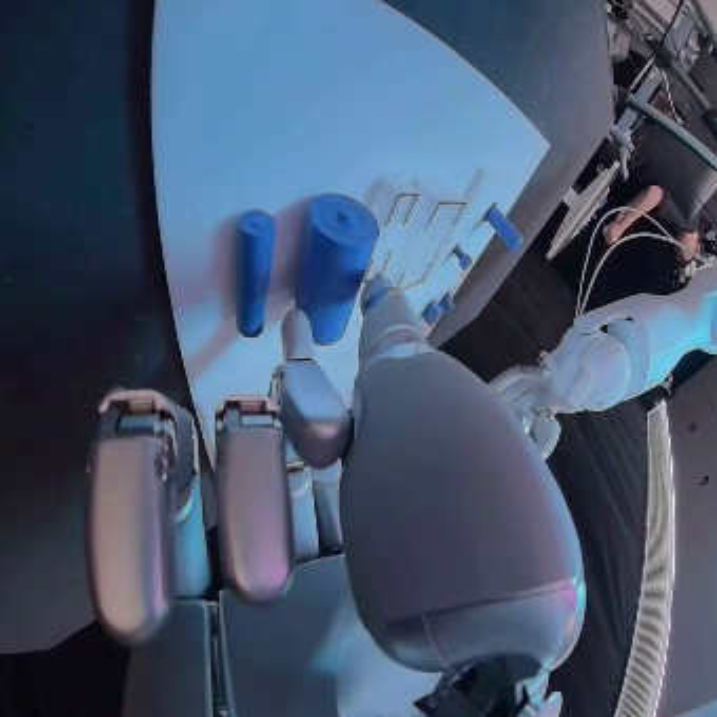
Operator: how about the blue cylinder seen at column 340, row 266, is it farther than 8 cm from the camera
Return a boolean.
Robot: True
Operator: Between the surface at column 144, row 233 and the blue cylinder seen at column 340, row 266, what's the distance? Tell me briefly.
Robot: Roughly 7.8 cm in a straight line.
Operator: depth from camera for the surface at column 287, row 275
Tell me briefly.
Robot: Roughly 14.7 cm from the viewpoint.
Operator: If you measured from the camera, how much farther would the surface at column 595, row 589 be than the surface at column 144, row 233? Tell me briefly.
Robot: Roughly 81.6 cm farther from the camera.
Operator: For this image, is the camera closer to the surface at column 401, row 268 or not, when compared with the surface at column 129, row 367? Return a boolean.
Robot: False
